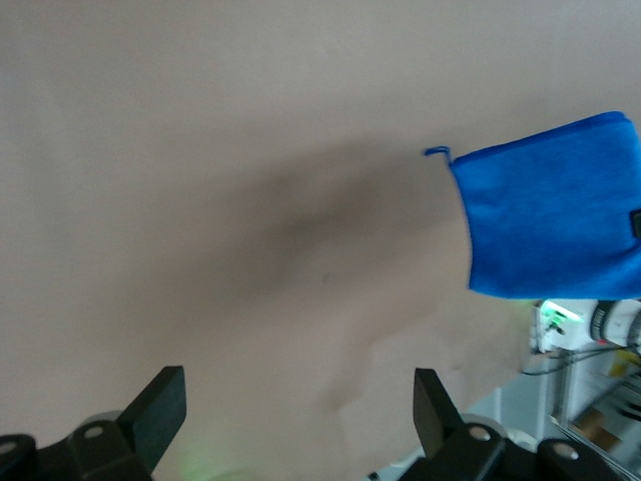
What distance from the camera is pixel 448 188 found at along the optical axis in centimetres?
73.5

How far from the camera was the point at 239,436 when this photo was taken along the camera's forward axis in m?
0.652

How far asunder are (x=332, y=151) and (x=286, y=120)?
0.087 m

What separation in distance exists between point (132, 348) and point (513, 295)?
494 millimetres

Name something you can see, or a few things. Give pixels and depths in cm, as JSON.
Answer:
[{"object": "towel", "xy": [551, 210], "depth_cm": 40.6}]

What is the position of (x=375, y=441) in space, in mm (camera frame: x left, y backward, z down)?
(-110, -826, 421)

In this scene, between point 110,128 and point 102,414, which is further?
point 102,414

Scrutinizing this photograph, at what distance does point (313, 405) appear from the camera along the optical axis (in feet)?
2.345

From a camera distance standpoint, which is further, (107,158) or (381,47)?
(381,47)

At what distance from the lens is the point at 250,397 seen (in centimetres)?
64.3

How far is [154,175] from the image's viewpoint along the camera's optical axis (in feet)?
1.591

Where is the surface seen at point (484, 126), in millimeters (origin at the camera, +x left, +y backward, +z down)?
(-307, -738, -226)

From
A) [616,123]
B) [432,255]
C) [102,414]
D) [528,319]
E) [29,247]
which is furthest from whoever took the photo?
[528,319]

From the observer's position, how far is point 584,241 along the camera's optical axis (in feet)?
1.308

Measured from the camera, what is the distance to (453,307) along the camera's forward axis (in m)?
0.834

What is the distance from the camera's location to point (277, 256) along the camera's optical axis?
1.961 ft

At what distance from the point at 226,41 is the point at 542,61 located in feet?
2.086

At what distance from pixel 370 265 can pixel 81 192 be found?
17.64 inches
